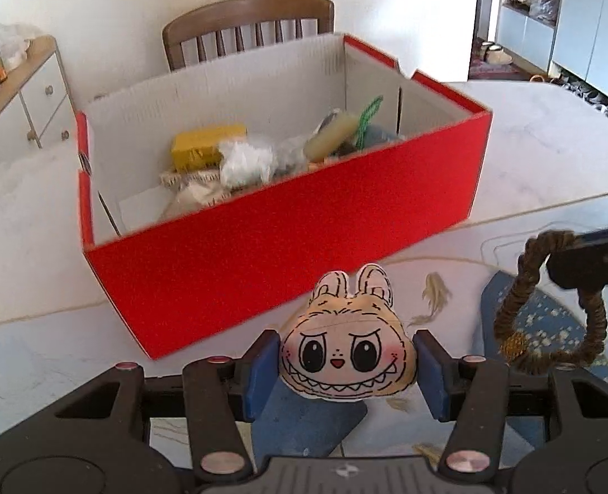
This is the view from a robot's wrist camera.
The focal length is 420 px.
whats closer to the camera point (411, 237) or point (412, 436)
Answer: point (412, 436)
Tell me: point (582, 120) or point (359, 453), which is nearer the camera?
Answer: point (359, 453)
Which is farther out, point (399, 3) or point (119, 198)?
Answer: point (399, 3)
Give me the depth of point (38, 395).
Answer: 9.9 in
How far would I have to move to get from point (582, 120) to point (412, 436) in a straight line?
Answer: 19.7 in
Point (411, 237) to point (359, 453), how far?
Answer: 6.7 in
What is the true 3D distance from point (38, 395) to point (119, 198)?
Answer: 8.5 in
